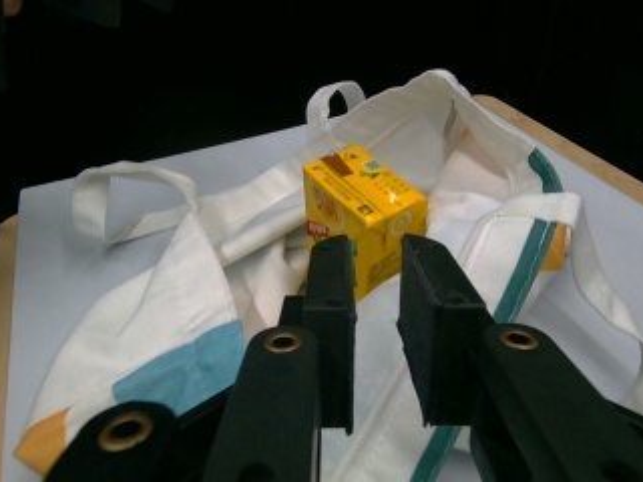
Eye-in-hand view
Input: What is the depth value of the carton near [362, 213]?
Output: Its depth is about 213 mm.
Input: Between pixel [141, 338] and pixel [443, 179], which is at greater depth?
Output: Pixel [443, 179] is more distant.
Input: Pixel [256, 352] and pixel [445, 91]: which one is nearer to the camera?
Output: Pixel [256, 352].
